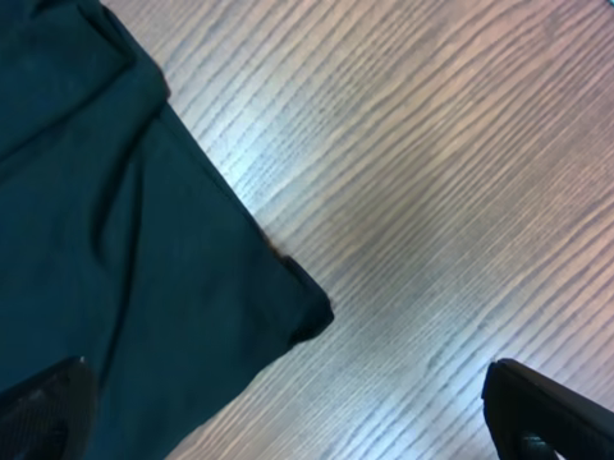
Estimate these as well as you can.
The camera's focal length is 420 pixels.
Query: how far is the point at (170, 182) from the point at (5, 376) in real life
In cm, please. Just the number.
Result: 19.5
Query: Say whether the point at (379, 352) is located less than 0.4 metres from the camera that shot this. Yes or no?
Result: yes
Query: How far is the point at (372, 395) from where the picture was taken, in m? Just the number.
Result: 0.306
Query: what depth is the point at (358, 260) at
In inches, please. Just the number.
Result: 11.7
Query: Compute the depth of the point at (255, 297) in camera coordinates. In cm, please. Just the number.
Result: 29.7
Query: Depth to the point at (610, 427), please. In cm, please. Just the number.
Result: 6.4
